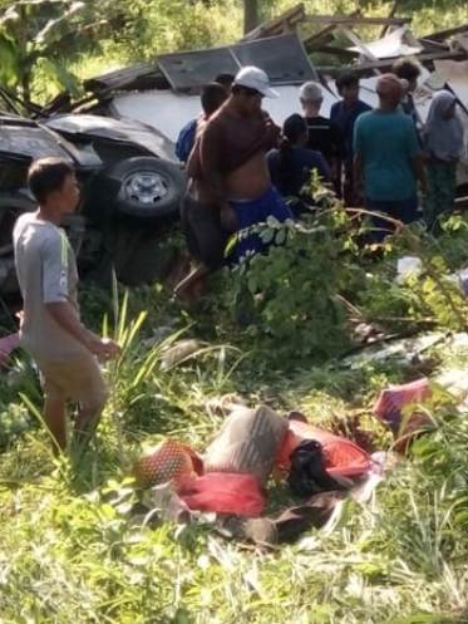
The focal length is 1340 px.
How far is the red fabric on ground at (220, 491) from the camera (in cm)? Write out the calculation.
Edge pixels: (176, 490), (265, 497)
Physical span ≈ 33.6 cm
Span in pixels = √((265 − 176)² + (497 − 490)²) = 89 px
Depth = focal length × physical span ÷ span in pixels = 1340 × 33.6 ÷ 89 = 505.9 cm
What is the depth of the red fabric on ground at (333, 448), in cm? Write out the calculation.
Edge pixels: (281, 447), (371, 464)
Physical span ≈ 37.2 cm
Span in pixels = √((371 − 281)² + (464 − 447)²) = 92 px
Depth = focal length × physical span ÷ span in pixels = 1340 × 37.2 ÷ 92 = 541.8 cm
